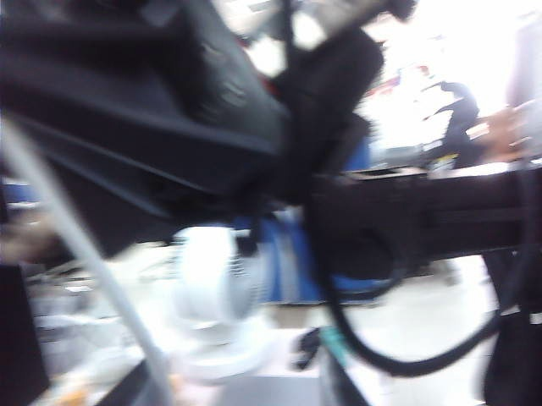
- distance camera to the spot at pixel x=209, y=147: 0.10 meters.
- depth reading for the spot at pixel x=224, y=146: 0.10 meters.
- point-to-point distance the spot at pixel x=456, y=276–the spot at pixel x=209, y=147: 3.13 meters.
